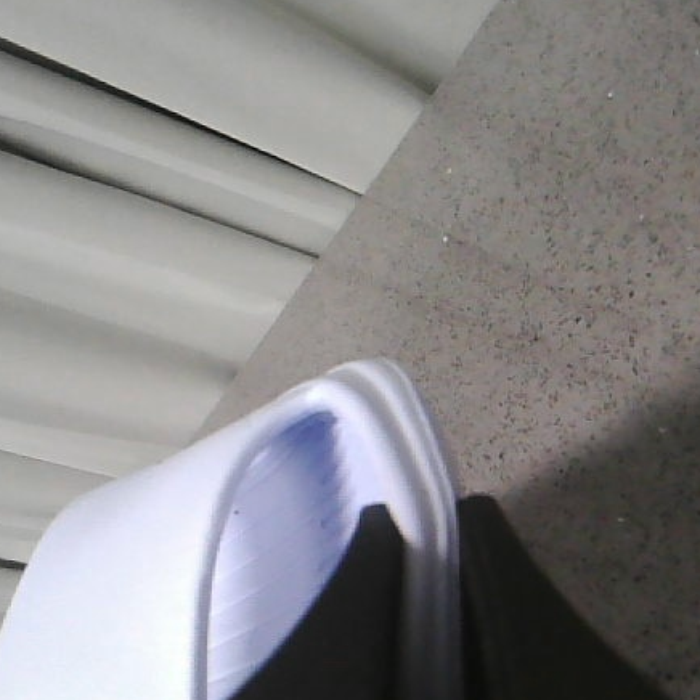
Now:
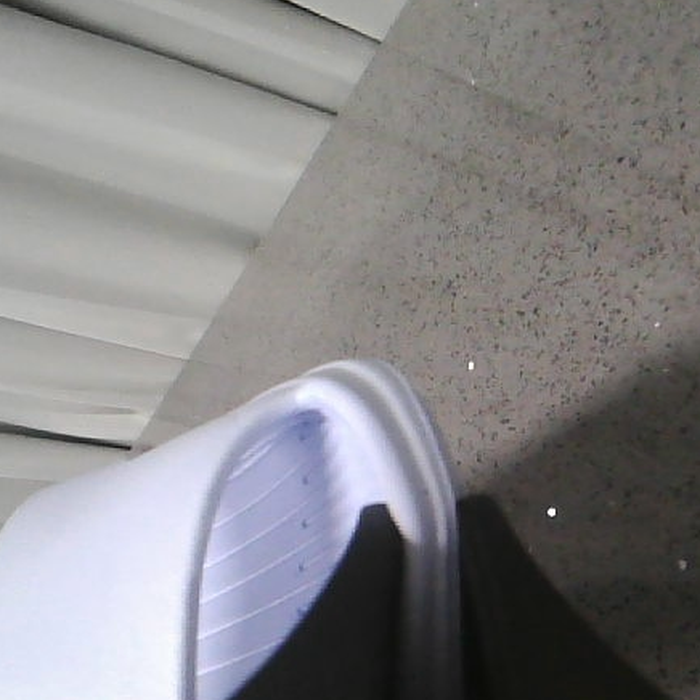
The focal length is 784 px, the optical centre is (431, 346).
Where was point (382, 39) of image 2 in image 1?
[363, 193]
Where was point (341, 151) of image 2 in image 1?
[321, 292]
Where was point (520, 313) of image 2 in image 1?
[487, 458]
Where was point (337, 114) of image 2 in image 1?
[319, 257]
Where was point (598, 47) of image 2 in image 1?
[557, 218]
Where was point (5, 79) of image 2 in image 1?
[4, 220]
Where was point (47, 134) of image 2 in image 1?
[39, 269]
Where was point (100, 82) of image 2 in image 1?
[95, 225]
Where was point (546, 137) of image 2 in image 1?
[511, 294]
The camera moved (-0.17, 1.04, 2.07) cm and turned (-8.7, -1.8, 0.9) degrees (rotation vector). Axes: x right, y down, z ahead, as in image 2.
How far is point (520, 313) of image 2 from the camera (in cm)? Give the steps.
Same point in image 1: (487, 458)
Lens distortion: small
Without the rotation = (487, 458) rotated by (8.7, 1.8, -0.9) degrees = (512, 337)
Parallax in y = 337 - 313 = 24 px
Pixels from centre = 337 - 346 = -9 px
Depth = (focal length × move down - pixels from centre × move ahead) / parallax = (784 × 1.04 - (-9) × 2.07) / 24 = (815.36 - (-18.63)) / 24 = 833.99 / 24 = 34.7 cm
